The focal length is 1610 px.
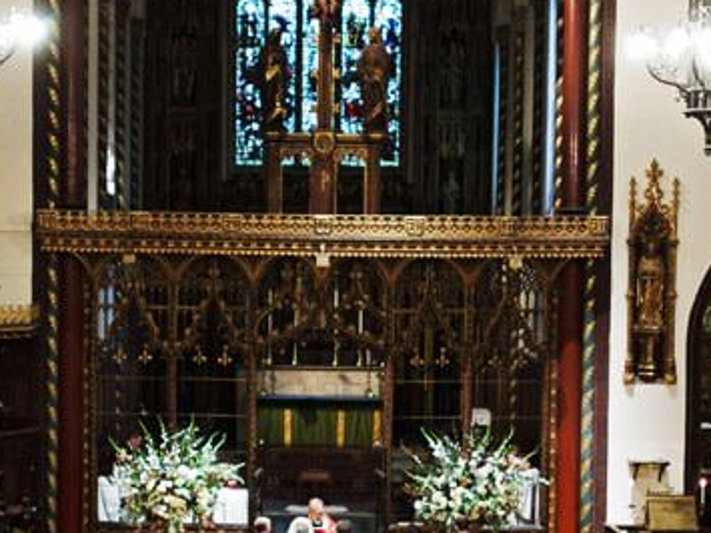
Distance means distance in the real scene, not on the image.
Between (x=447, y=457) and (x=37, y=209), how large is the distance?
18.0 feet

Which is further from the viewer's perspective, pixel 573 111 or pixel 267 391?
pixel 267 391

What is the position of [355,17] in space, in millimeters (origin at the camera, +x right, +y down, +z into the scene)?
(-2, -4831, 31353)

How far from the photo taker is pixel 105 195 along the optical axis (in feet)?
78.7

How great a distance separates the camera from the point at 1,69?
18.6 m

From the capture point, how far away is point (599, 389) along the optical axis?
736 inches

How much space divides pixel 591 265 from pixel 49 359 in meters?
6.38

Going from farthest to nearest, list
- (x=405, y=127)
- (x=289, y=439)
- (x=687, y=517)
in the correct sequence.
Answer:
(x=405, y=127) → (x=289, y=439) → (x=687, y=517)

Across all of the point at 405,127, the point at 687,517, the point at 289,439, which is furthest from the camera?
the point at 405,127

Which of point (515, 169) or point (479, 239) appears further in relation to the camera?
point (515, 169)

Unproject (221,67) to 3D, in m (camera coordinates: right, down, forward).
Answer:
(-2.58, -3.83, 31.00)

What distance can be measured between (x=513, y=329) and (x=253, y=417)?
3.24m

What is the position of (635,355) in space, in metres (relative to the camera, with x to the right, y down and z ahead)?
(3.23, 1.03, 18.62)

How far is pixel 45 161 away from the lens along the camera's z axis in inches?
732

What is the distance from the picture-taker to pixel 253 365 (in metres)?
18.5

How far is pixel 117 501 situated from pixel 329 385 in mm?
5316

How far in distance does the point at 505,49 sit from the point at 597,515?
1227 centimetres

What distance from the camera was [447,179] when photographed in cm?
3097

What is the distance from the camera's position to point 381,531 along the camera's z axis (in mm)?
18598

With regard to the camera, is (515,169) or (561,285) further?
(515,169)

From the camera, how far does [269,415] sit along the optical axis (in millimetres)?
23395

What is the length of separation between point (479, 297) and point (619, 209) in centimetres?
191

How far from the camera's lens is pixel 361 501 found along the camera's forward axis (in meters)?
21.8
